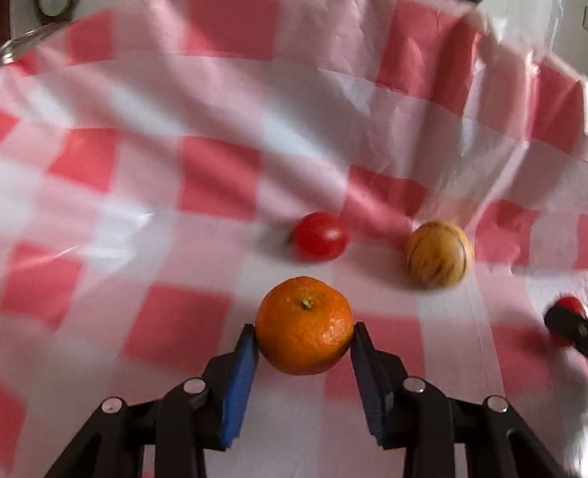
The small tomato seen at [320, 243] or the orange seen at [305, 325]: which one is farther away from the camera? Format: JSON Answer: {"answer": "small tomato"}
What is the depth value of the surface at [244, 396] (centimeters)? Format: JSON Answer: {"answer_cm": 8.3}
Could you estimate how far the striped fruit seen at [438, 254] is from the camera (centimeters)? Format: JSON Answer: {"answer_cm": 15.0}
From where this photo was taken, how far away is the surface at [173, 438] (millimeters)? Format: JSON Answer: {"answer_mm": 52}
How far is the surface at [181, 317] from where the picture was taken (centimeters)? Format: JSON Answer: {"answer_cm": 14.4}
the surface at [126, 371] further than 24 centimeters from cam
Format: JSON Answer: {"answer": false}
